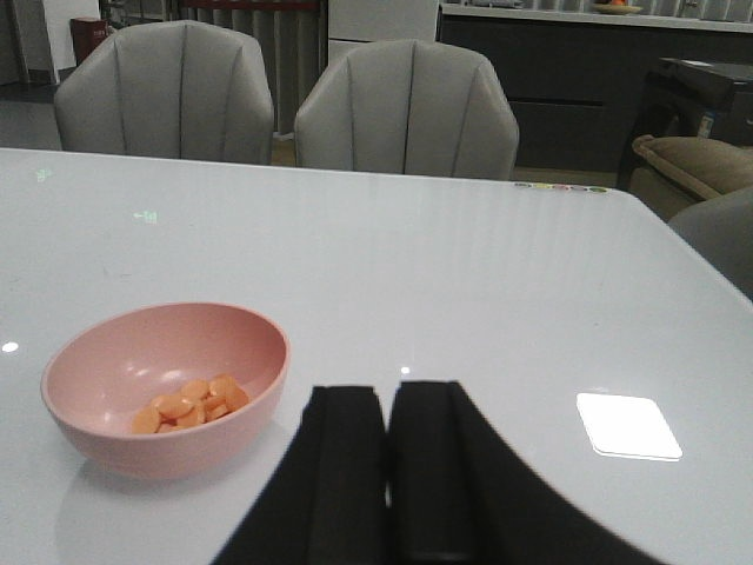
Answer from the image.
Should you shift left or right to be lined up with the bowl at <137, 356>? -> left
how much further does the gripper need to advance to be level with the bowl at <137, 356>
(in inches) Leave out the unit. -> 8.9
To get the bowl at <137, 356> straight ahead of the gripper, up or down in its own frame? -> down
